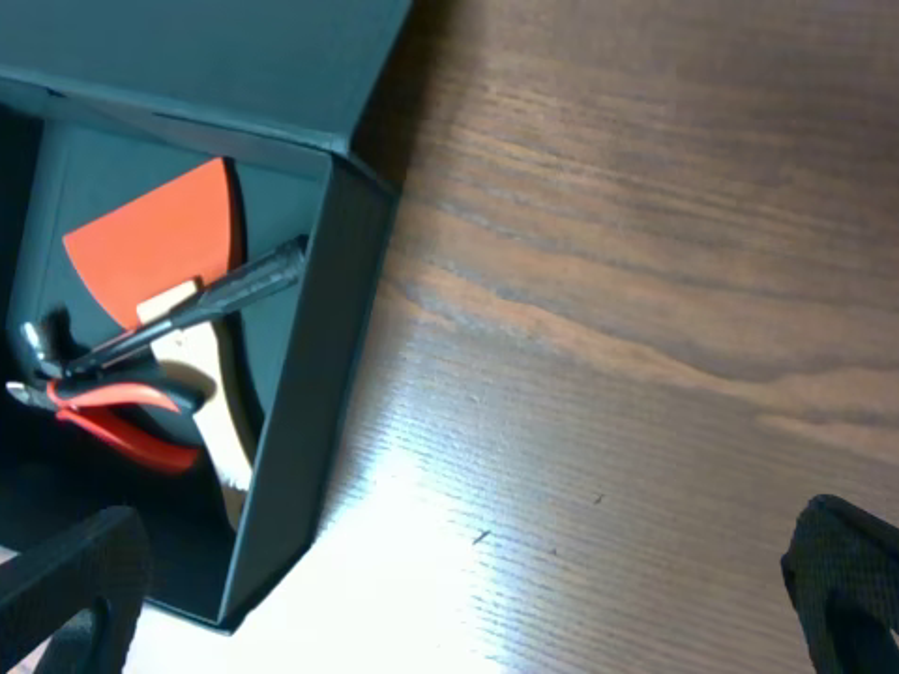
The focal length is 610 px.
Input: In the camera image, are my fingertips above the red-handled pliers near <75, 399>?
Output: Nope
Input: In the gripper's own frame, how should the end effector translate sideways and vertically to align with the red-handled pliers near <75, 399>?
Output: Left: 17.6 centimetres, then down: 8.1 centimetres
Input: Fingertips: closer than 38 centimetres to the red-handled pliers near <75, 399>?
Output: Yep
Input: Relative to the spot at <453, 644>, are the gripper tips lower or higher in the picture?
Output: Higher
